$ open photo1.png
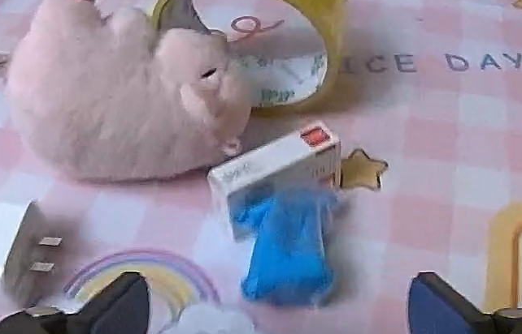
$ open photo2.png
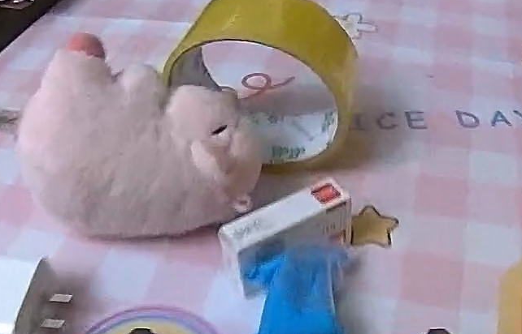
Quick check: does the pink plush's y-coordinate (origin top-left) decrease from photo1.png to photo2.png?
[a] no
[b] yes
[a]
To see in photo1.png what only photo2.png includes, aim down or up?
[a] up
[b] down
[a]
